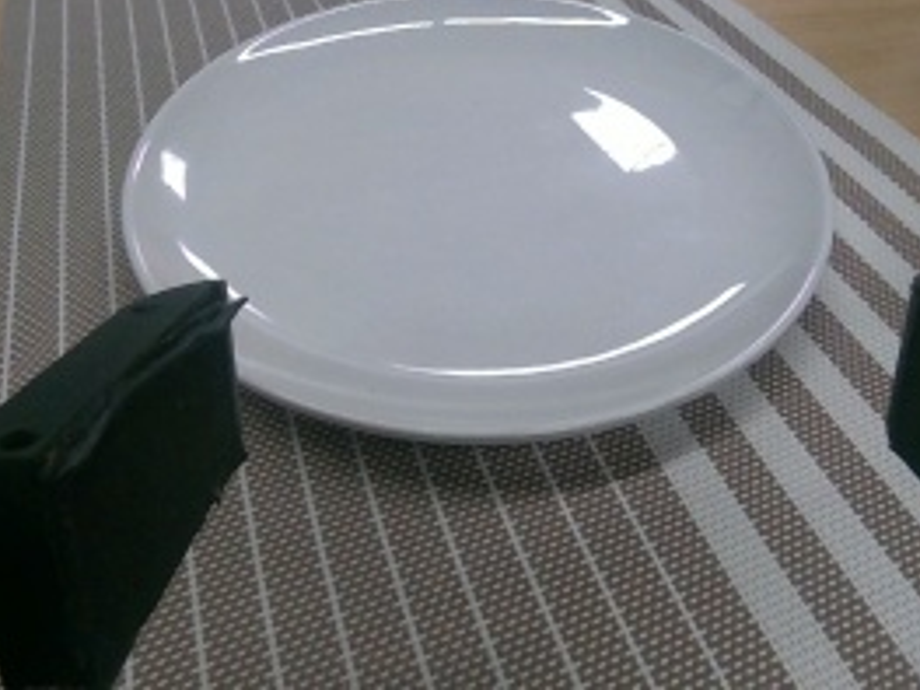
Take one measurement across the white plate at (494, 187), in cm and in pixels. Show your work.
Physical size ≈ 18.9 cm
Edges: (124, 217), (830, 217)
Size in pixels = 830 - 124 = 706 px
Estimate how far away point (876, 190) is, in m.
0.24
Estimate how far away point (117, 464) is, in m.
0.07
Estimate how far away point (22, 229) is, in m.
0.22
